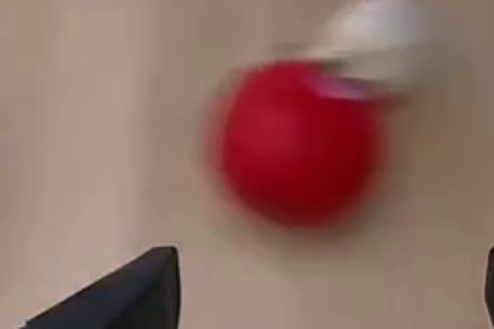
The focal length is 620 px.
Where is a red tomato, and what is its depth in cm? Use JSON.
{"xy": [301, 144], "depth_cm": 22.4}
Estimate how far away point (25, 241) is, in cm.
27.4
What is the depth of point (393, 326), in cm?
25.5
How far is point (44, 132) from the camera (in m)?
0.29
